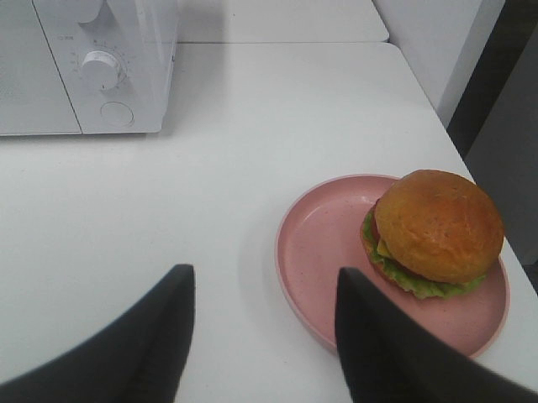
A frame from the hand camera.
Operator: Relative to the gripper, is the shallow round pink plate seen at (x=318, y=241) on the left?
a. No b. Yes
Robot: a
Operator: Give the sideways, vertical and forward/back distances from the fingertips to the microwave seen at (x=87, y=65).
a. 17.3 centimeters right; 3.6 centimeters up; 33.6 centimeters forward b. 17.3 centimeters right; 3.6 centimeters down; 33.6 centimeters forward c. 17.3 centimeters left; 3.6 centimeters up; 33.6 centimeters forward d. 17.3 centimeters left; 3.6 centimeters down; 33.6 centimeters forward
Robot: c
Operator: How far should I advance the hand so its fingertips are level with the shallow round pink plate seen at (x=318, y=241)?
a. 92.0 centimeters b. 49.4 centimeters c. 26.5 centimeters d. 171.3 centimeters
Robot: c
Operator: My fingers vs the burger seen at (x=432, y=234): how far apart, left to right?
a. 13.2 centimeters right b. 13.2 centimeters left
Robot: a
